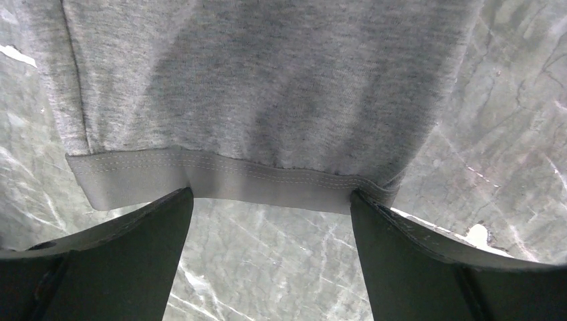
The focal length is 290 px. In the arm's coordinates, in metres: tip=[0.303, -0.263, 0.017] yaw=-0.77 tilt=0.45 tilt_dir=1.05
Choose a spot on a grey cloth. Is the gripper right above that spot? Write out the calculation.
Grey cloth: pixel (290, 85)
Spot straight below the gripper: (272, 190)
Offset right in the picture ≈ 0.009 m
Offset up in the picture ≈ 0.056 m
Picture right, in the arm's axes = (cos(yaw), sin(yaw)) = (cos(-0.77), sin(-0.77)) = (0.718, -0.696)
Picture up, in the arm's axes = (-sin(yaw), cos(yaw)) = (0.696, 0.718)
Move = offset right * picture right + offset up * picture up = 0.009 * (0.718, -0.696) + 0.056 * (0.696, 0.718) = (0.045, 0.034) m
Goal = tip + move = (0.303, -0.263) + (0.045, 0.034) = (0.348, -0.229) m
Length of the move = sqrt(0.045^2 + 0.034^2) = 0.056 m
Lined up (within 0.02 m)? 0.056 >= 0.02, so no
